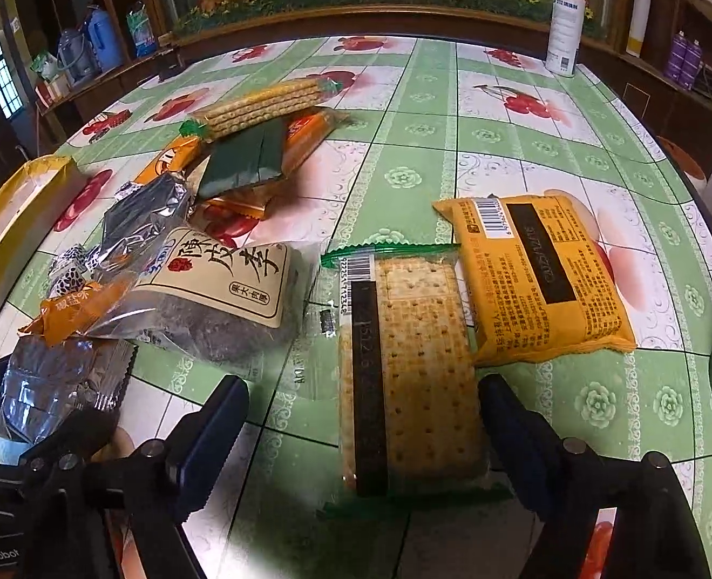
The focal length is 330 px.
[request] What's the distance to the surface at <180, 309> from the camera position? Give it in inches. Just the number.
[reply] 4.4
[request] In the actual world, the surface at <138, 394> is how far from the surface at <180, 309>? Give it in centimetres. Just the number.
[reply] 5.7
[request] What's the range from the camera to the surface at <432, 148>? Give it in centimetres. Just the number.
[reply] 21.4
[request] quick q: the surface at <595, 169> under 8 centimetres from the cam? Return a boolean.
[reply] False
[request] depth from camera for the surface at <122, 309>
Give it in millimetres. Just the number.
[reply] 112
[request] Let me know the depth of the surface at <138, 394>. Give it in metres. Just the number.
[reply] 0.126
